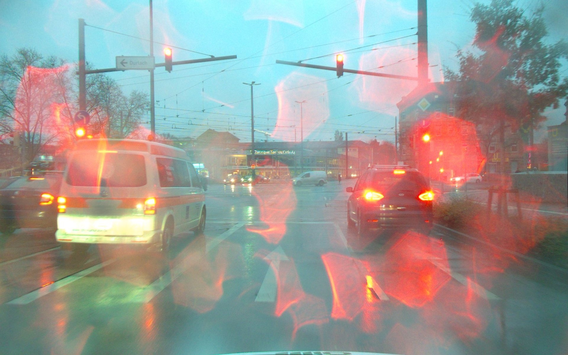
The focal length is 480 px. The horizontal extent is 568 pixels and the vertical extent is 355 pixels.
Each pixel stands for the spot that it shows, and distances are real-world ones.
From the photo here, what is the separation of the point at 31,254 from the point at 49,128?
11370mm

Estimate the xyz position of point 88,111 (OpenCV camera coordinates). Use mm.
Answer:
(-7884, -2351, 18805)

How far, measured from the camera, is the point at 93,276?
8357 mm

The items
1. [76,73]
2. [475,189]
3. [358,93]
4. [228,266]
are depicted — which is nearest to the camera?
[228,266]

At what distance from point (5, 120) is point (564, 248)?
18154 millimetres

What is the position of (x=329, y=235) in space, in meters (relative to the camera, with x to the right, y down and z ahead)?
(1.02, 1.43, 11.93)

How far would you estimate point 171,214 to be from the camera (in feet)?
28.2

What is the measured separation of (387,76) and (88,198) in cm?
1444

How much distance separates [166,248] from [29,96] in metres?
12.7

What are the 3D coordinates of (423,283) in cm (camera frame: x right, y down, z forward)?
(320, 247, 1136)

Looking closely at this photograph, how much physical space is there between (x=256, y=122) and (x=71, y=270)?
59533mm

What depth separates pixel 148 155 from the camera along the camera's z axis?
8604 mm

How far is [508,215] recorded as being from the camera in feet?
42.8

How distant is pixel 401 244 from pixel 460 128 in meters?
9.34

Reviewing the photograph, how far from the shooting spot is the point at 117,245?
27.4ft

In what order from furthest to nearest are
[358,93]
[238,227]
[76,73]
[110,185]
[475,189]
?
[358,93] → [76,73] → [475,189] → [238,227] → [110,185]

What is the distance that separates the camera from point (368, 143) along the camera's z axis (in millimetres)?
20302

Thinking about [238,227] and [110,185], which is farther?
[238,227]

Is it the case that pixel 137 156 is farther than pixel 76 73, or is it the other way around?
pixel 76 73

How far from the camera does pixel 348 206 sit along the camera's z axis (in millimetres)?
11898

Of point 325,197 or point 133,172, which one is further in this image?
point 325,197

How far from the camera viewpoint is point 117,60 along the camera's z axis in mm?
18666

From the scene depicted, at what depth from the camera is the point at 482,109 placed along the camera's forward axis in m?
11.2
